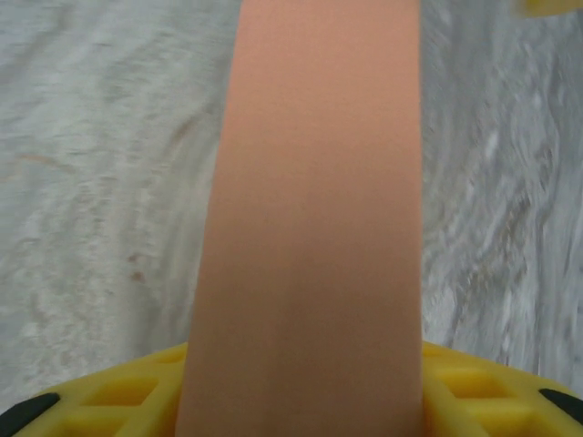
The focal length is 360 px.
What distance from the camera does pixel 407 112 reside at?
0.233 feet

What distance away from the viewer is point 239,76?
0.071m

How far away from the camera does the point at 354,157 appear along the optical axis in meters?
0.069

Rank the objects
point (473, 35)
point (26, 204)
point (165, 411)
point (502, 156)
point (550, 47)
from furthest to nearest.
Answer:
point (550, 47)
point (502, 156)
point (473, 35)
point (26, 204)
point (165, 411)

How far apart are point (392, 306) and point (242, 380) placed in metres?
0.029

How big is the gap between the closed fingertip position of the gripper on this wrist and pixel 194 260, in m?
0.080

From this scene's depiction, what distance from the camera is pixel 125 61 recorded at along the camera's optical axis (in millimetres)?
140

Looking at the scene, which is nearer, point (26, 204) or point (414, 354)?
point (414, 354)

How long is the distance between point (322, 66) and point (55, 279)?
120 mm

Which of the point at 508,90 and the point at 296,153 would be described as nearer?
the point at 296,153

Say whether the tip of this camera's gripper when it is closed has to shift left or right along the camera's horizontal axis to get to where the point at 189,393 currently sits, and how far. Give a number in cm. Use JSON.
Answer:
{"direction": "left", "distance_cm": 1.8}

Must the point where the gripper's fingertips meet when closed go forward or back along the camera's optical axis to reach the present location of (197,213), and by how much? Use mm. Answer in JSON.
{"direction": "forward", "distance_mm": 65}

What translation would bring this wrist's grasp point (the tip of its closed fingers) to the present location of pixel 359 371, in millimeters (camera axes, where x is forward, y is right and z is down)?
(-31, 11, -9)

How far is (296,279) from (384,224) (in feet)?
0.064

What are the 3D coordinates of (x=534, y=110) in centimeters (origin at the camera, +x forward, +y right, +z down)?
(36.4, 25.0, -11.2)

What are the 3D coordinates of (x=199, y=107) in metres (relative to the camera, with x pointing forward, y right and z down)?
(0.158, -0.041, -0.050)

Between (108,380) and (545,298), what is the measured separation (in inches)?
17.70

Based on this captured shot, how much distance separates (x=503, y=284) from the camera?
33.0 cm

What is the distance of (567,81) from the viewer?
16.40 inches

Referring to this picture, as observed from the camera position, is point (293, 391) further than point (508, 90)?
No

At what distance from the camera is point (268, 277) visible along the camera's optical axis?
6.4cm

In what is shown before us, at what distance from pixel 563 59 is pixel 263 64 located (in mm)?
486

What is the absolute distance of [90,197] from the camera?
134 mm

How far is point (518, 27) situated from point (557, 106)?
11.6 cm

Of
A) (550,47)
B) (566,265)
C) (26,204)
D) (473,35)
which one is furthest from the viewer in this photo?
(566,265)

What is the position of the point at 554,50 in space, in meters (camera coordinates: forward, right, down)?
(0.391, 0.291, -0.187)

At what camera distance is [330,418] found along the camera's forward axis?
0.200ft
